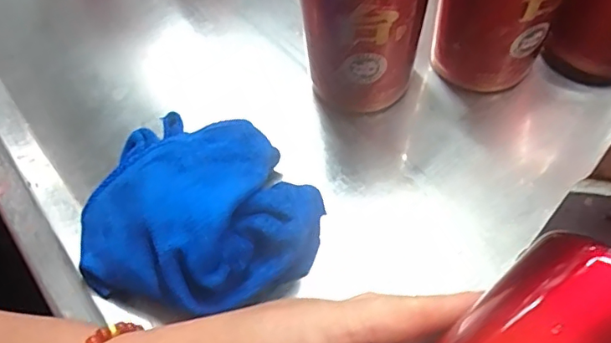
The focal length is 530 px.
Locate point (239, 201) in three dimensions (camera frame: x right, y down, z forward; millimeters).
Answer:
(-37, 17, 297)

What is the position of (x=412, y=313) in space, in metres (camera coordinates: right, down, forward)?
(0.044, 0.058, 0.218)

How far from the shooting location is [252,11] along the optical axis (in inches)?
17.64

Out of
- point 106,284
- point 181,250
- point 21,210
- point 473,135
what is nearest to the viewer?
point 181,250

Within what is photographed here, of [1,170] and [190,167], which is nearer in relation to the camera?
[190,167]

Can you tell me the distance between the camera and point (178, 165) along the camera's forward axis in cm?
30.8

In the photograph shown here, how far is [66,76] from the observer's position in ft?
1.369

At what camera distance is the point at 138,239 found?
0.298 m

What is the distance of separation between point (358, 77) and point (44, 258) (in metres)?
0.231

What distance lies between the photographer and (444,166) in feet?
1.748

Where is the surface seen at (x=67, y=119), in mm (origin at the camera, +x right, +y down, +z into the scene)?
(-177, -39, 396)

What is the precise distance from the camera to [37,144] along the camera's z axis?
38.1 centimetres

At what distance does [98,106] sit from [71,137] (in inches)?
1.20

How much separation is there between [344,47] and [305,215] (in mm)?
105

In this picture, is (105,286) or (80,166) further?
(80,166)

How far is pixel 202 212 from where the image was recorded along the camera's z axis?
0.942 ft

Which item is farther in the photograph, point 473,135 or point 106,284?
point 473,135

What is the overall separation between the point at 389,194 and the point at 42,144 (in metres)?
0.319

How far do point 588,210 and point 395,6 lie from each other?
0.482ft

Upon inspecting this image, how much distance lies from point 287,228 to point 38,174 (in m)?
0.189

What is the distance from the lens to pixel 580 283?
19.2cm

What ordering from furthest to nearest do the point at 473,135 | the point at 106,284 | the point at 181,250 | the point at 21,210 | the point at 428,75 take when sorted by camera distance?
the point at 473,135, the point at 428,75, the point at 21,210, the point at 106,284, the point at 181,250

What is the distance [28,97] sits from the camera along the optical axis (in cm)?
41.0
